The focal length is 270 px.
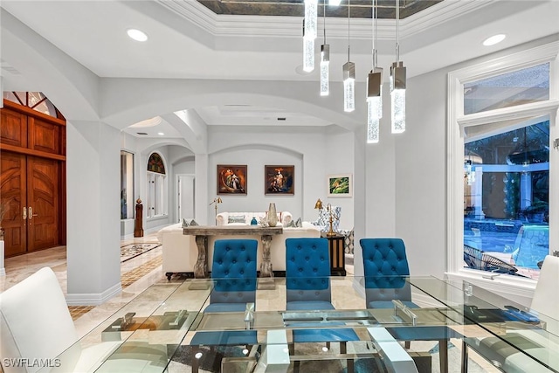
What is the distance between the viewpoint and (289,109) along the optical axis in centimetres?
382

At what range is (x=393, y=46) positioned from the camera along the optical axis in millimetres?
2779

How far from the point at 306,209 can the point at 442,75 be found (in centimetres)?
512

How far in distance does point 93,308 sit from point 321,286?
280 cm

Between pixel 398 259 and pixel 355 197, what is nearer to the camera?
pixel 398 259

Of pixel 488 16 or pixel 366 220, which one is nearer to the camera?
pixel 488 16

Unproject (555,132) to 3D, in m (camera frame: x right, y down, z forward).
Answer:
(2.50, -0.49, 2.45)

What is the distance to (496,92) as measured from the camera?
111 inches

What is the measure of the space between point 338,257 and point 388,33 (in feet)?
11.1

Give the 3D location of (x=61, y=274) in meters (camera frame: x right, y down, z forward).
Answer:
(-3.58, 1.45, 4.45)

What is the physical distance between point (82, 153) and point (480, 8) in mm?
4397

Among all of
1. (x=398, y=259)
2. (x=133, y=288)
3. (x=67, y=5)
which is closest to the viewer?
(x=67, y=5)

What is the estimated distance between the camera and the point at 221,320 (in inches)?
73.8

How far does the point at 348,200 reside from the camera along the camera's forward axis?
7.20 metres

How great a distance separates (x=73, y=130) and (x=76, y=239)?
1.35 m

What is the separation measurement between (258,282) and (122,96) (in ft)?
9.17

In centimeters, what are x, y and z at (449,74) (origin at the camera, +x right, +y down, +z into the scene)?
(190, -125, 302)

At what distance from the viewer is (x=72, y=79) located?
2.79 meters

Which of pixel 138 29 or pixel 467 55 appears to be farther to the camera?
pixel 467 55

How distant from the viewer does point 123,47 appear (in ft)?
8.60

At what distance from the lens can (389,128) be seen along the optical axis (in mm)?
3479

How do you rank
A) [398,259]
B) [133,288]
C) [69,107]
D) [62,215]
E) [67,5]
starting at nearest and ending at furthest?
[67,5]
[398,259]
[69,107]
[133,288]
[62,215]

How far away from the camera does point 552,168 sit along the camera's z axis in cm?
247
